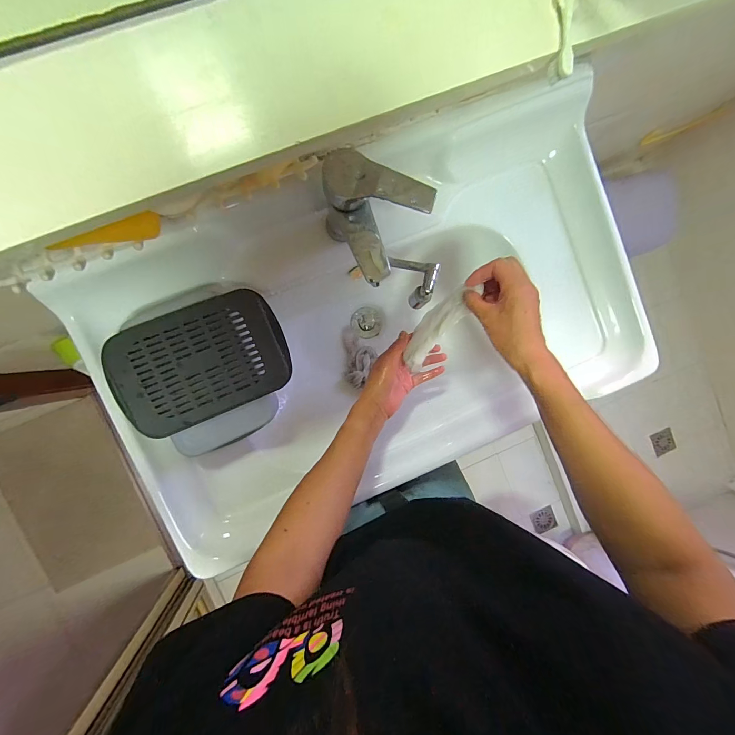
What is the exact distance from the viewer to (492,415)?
583 millimetres

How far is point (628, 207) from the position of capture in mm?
1452

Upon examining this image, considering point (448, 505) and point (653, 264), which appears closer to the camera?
point (448, 505)

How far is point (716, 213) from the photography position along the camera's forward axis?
116.8cm

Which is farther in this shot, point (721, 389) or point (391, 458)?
point (721, 389)

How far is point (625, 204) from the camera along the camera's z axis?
4.782 feet

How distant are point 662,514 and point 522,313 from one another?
225 mm

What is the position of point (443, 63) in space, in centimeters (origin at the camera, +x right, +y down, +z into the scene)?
(5.1, -20.6, 23.4)

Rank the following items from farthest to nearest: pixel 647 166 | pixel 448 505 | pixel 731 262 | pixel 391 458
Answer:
pixel 647 166, pixel 731 262, pixel 391 458, pixel 448 505

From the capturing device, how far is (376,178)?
366mm

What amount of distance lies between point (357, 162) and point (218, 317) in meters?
0.26

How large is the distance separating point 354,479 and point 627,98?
168.7 centimetres

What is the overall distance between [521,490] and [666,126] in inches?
57.01

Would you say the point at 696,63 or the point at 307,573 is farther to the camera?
the point at 696,63

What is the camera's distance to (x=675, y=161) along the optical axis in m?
1.25

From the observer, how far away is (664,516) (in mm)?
313

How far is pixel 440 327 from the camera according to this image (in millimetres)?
505

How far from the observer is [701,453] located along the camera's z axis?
1525 millimetres

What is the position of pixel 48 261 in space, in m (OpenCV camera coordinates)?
(-0.275, -0.091, 0.297)

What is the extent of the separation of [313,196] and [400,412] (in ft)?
1.22

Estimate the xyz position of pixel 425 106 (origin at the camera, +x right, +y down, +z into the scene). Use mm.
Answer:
(77, -346, 457)

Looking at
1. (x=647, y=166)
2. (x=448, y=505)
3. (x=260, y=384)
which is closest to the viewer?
(x=448, y=505)

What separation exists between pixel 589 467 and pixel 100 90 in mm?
498
